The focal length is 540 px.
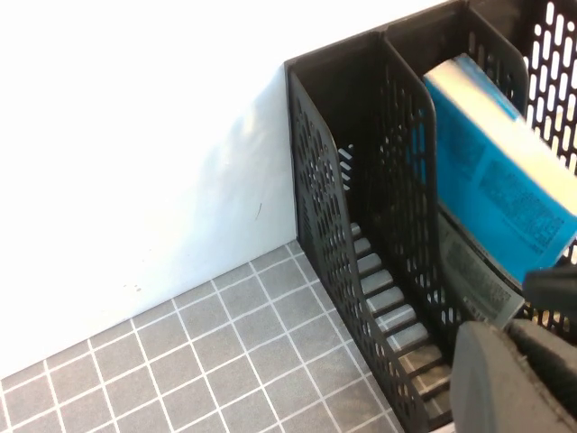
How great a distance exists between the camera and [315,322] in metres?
0.618

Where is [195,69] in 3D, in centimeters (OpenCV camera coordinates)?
(-6.9, -11.9, 42.3)

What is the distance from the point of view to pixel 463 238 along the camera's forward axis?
1.767ft

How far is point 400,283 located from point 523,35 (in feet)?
0.924

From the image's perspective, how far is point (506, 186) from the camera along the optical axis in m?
0.444

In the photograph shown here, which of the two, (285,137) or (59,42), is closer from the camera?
(59,42)

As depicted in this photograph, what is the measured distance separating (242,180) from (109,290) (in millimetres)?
183

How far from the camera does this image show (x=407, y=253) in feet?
1.889

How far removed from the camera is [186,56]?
0.410 meters

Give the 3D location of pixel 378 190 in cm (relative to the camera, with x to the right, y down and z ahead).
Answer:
(9.9, -3.5, 57.8)

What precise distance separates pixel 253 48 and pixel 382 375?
13.21 inches

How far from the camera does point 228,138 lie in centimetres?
49.4

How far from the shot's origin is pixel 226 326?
0.624 meters

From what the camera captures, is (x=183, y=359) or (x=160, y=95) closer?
(x=160, y=95)

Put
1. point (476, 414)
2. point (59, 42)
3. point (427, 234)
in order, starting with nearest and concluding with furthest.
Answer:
point (476, 414) < point (59, 42) < point (427, 234)

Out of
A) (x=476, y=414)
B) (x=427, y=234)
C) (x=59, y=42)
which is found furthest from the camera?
(x=427, y=234)

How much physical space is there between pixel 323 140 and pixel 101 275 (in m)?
0.278

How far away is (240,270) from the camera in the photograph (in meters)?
0.664

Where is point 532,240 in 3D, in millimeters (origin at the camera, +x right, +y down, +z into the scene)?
(201, 14, 446)

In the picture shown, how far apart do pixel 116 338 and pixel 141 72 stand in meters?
0.342

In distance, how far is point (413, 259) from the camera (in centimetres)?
56.7

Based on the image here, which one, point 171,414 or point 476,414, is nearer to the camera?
point 476,414

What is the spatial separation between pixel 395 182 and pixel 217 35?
22.3 cm
